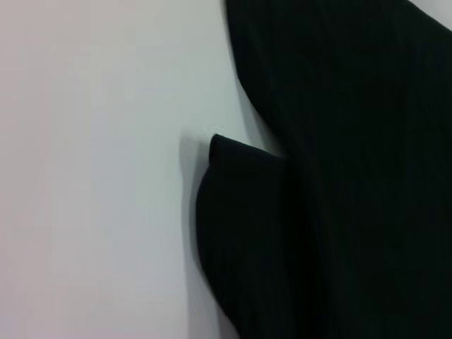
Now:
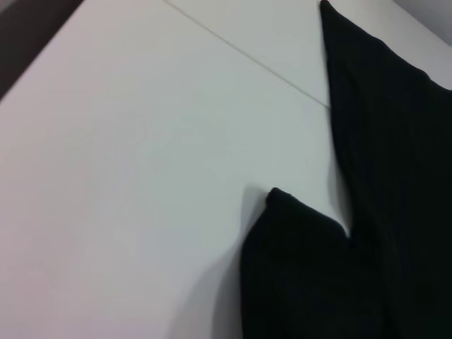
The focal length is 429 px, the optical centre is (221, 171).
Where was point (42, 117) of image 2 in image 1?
out of view
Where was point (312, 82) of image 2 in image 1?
out of view
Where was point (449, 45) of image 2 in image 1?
out of view
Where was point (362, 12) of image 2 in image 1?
out of view
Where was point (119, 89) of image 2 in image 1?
out of view
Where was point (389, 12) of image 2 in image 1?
out of view
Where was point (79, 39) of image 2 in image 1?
out of view
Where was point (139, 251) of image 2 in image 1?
out of view
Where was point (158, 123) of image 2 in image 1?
out of view
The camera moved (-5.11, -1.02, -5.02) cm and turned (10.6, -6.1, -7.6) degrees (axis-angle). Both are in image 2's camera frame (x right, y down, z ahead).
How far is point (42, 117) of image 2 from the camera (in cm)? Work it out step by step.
Match in image 1: out of view, so can't triangulate
Depth by eye ≈ 24.2 cm
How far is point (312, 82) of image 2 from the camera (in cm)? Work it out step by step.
Match in image 1: out of view, so can't triangulate
Depth by eye ≈ 46.3 cm
